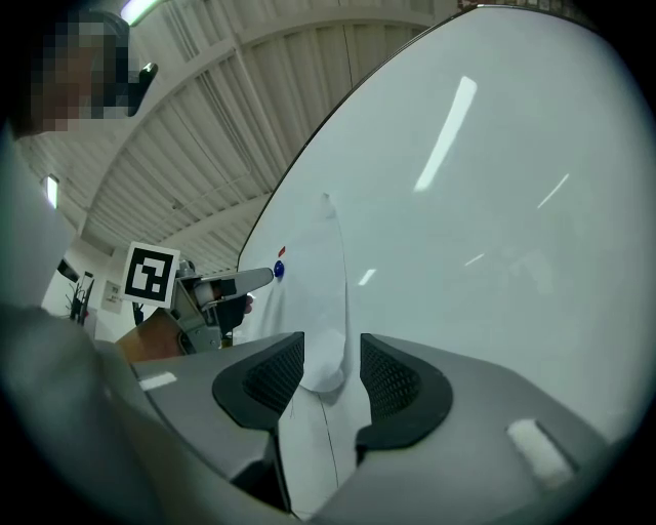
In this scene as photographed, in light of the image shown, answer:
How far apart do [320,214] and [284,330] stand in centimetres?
19.0

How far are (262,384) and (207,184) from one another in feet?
7.728

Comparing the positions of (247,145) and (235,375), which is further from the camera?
(247,145)

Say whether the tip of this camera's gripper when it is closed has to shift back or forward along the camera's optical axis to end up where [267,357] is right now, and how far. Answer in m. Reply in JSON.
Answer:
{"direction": "back", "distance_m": 0.037}

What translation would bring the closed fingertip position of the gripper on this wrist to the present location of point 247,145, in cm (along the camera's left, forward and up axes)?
(86.6, 121.7, 128.6)

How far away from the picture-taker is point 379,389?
0.252 ft

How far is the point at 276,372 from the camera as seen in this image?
0.246ft

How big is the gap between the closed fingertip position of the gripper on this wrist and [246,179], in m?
2.162

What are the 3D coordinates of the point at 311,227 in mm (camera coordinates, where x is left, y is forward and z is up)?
(29, 243, 53)

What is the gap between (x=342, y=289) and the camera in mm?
160

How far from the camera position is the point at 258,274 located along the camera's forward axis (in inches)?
8.31

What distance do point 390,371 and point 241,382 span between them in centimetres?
7.2

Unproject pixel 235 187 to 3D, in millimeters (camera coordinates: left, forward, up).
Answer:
(1217, 1725, 947)

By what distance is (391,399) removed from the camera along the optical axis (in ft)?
0.213

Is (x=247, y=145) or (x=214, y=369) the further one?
(x=247, y=145)

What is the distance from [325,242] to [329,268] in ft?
0.124

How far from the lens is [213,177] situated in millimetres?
1520

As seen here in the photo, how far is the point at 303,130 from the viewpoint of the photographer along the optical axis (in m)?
1.320

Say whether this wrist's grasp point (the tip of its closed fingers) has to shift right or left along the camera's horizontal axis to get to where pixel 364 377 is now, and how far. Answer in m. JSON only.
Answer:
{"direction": "right", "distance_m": 0.033}

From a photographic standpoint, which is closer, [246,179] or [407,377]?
[407,377]

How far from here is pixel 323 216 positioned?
0.221 m

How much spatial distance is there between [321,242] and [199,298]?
0.173 meters

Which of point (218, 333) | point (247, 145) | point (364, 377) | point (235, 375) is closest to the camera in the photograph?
point (235, 375)

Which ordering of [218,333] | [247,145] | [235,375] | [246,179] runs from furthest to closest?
[246,179] → [247,145] → [218,333] → [235,375]

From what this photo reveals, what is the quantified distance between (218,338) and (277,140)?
6.127ft

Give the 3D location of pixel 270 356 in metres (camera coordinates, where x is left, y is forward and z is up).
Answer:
(0.031, 0.071, -0.051)

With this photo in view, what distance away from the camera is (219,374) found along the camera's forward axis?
0.050 meters
